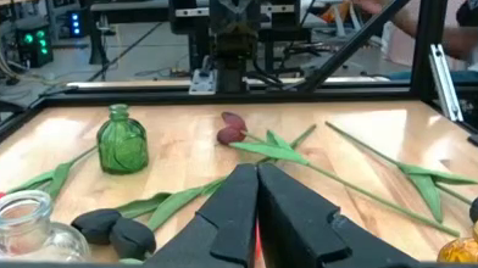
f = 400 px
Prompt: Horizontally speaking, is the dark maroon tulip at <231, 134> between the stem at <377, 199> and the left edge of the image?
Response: Yes

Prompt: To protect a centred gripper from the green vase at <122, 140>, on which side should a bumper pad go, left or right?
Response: Left

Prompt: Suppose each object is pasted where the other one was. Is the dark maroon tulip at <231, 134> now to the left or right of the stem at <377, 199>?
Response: Right

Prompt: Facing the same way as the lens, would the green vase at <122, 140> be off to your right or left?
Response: Left

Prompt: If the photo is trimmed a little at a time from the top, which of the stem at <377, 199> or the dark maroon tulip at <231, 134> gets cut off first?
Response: The dark maroon tulip

